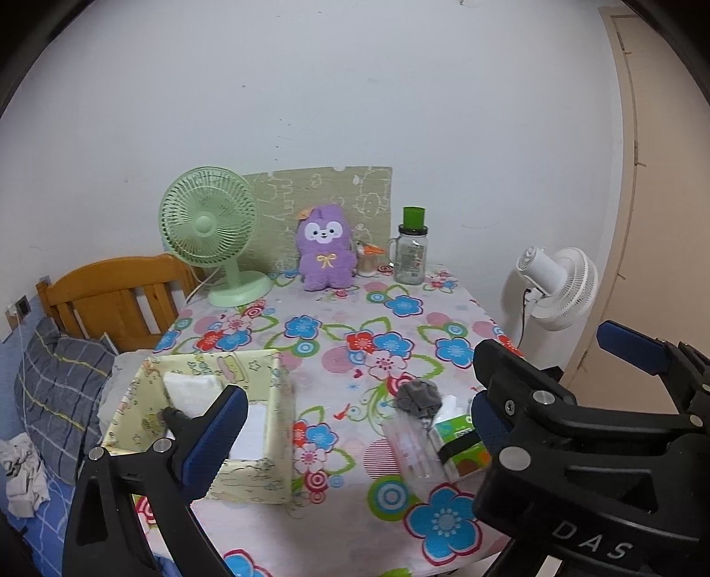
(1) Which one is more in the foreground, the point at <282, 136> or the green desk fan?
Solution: Measured from the camera, the closer of the point at <282, 136> and the green desk fan is the green desk fan.
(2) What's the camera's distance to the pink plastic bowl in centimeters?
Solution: There isn't a pink plastic bowl in this view.
